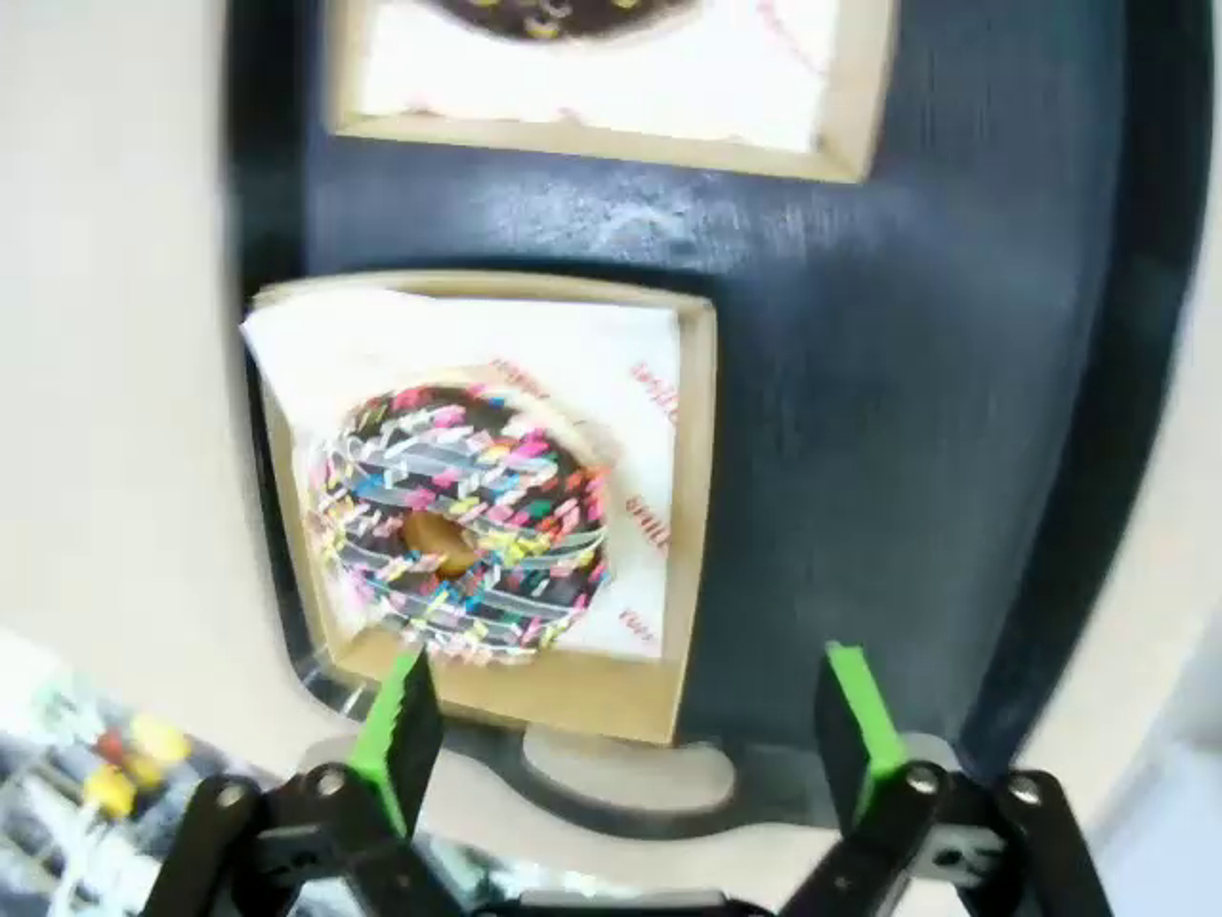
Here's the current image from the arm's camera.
Is the sprinkled donut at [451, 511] over 120mm wide? (yes/no)
=> No.
Which direction in the image, down or up, should the cardboard box at [579, 692] be moved toward the sprinkled donut?
=> Up.
